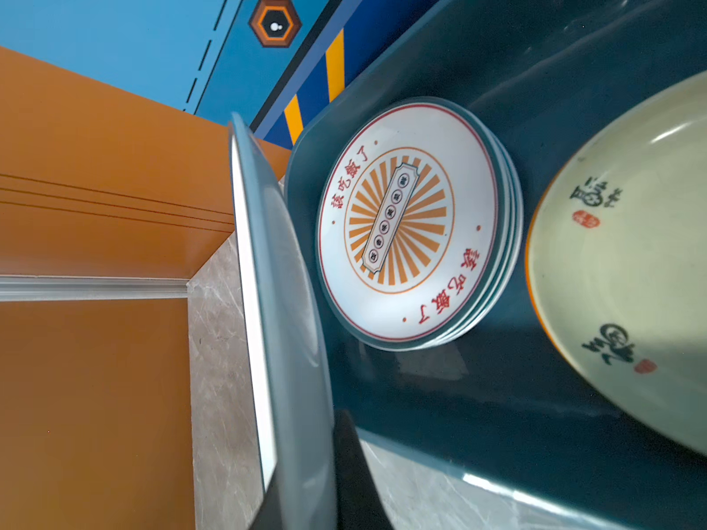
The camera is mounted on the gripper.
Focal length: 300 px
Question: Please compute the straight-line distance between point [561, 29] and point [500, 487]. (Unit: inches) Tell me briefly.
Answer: Roughly 9.5 in in a straight line.

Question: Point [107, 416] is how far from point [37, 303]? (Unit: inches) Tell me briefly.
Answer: About 11.5 in, straight-line.

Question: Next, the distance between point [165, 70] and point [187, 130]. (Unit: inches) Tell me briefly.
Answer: Somewhere around 3.2 in.

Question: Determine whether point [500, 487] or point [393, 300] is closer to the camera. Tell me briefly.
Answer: Point [500, 487] is nearer.

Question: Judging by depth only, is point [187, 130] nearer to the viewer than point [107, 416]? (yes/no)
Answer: Yes.

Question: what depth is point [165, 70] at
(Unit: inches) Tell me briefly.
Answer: 10.6 in from the camera.

